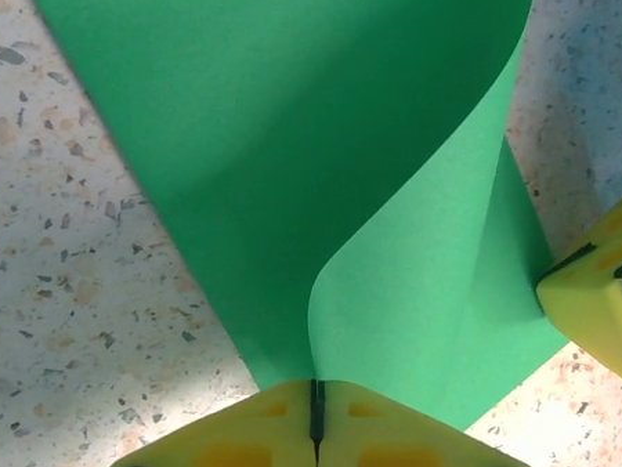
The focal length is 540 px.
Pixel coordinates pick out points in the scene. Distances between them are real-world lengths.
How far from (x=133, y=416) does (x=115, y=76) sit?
0.074m

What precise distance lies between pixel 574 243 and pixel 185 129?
0.389ft

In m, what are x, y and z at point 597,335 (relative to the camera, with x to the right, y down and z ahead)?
(0.074, 0.026, 0.138)

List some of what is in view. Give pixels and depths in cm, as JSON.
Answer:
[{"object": "green sheet", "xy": [257, 90], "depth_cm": 12.3}]

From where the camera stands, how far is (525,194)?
15.6 centimetres

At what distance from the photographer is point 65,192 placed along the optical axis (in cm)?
11.0

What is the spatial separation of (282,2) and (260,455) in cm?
9.8

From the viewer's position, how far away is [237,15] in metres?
0.119

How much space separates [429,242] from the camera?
0.351 feet

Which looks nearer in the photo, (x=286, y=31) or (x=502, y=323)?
(x=286, y=31)

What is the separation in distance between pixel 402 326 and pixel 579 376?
9.3cm

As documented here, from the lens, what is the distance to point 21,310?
4.29 inches

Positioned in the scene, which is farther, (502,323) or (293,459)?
(502,323)

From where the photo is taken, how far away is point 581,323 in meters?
0.143

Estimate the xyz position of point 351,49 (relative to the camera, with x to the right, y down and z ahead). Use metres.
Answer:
(0.010, -0.045, 0.130)

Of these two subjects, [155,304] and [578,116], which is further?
[578,116]

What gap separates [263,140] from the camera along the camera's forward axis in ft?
0.409

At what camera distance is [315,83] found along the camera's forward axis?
12.8cm
